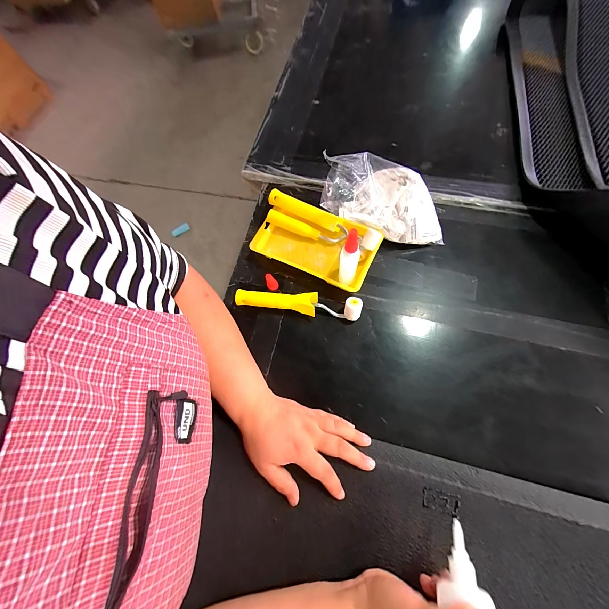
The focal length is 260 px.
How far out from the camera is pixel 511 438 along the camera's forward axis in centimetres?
35.2

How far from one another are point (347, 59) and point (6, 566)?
2.991ft

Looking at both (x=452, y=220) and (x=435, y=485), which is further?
(x=452, y=220)

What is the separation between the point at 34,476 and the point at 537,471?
499mm

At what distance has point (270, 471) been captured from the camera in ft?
1.046

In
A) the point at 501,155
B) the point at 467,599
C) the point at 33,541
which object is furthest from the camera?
the point at 501,155

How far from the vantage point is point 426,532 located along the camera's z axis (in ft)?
1.026

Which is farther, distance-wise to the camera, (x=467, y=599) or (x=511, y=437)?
(x=511, y=437)

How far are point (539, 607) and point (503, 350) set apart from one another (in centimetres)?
28.4

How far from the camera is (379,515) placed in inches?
12.63

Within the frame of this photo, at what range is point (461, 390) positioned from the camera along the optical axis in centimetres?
37.4

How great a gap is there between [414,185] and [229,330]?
0.358 meters

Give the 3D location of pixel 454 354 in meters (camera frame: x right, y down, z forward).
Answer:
(0.223, 0.074, 0.390)

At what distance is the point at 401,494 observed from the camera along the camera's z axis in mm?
329

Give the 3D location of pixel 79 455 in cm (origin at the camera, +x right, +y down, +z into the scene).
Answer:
(-14.2, 9.5, 16.6)

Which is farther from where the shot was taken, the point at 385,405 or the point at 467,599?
the point at 385,405

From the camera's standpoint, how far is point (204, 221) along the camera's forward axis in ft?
5.218

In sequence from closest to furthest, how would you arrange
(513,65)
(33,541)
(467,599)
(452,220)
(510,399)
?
(33,541), (467,599), (510,399), (452,220), (513,65)

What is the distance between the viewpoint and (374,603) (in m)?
0.251

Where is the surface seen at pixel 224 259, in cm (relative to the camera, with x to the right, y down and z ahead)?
(-47.1, -26.1, 153.7)

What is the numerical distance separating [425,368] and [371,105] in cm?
56.0

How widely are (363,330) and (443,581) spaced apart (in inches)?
11.03

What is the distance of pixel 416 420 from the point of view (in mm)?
368
